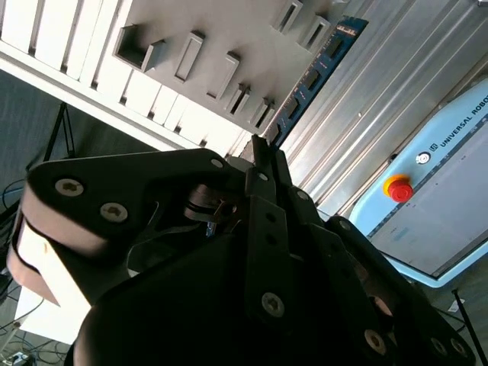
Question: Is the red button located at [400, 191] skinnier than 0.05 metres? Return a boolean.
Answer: True

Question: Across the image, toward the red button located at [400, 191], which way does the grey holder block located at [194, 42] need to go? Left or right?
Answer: Right

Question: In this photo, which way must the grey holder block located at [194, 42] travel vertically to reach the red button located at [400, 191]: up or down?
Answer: Down

